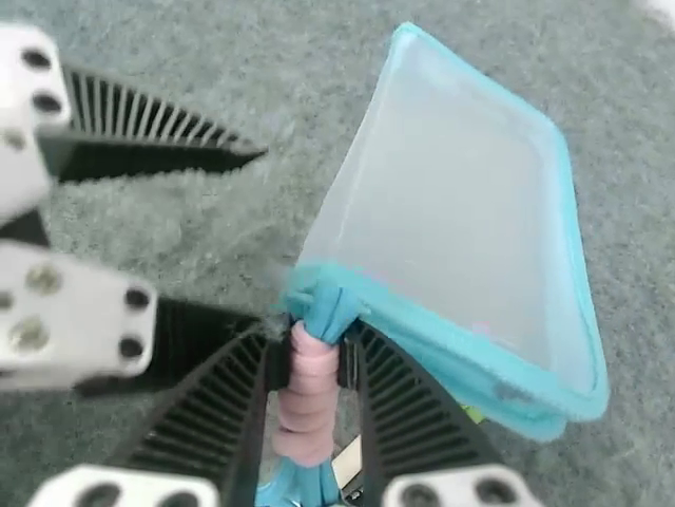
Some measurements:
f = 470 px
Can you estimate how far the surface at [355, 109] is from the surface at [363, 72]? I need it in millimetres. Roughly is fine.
29
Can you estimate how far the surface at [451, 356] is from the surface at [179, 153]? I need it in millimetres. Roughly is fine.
104
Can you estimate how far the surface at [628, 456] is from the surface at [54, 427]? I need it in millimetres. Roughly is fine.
293
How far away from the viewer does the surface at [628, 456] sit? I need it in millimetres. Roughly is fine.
258
